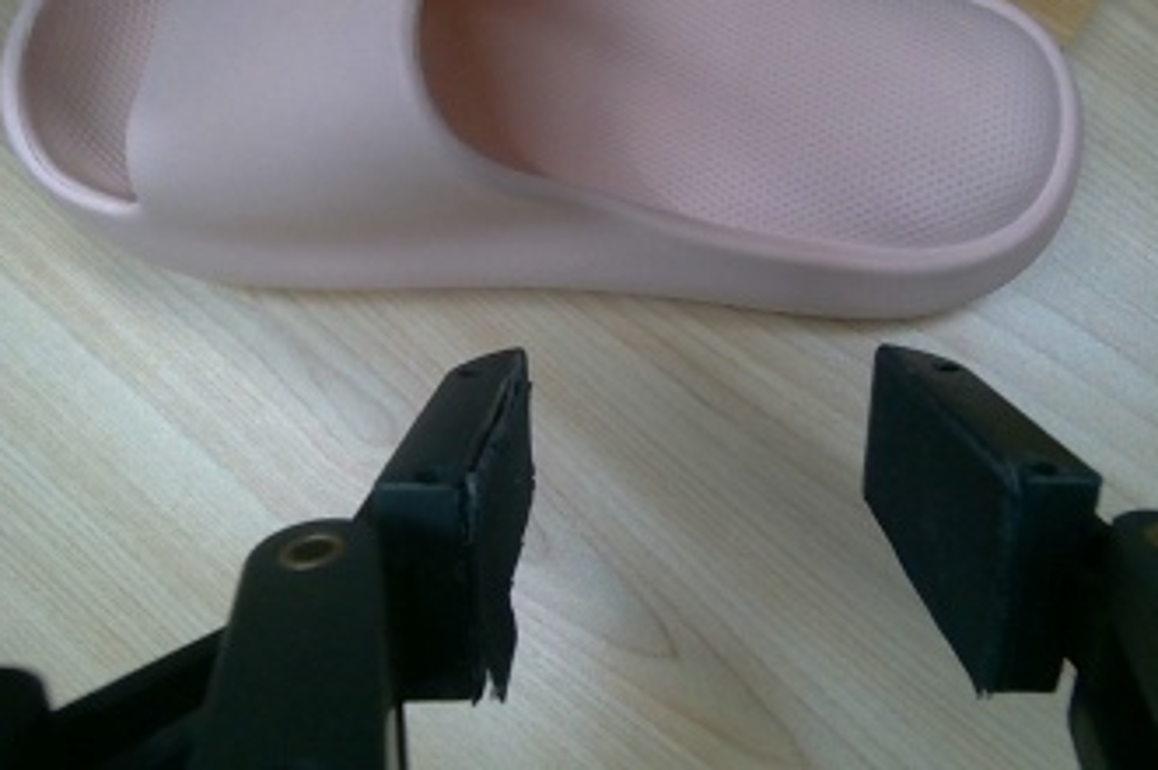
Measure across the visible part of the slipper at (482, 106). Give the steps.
Real size: about 25.1 cm
Endpoints: (1, 81), (1077, 139)
Size in pixels = sqrt((1077 - 1)^2 + (139 - 81)^2) = 1078 px
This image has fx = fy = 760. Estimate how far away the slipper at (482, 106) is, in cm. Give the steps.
Depth = focal length * real size / size in pixels = 760 * 25.1 / 1078 = 17.7 cm
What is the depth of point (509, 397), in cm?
9.3
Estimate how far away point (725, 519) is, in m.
0.192
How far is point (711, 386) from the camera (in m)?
0.198
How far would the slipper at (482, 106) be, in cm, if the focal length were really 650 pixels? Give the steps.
Depth = focal length * real size / size in pixels = 650 * 25.1 / 1078 = 15.1 cm
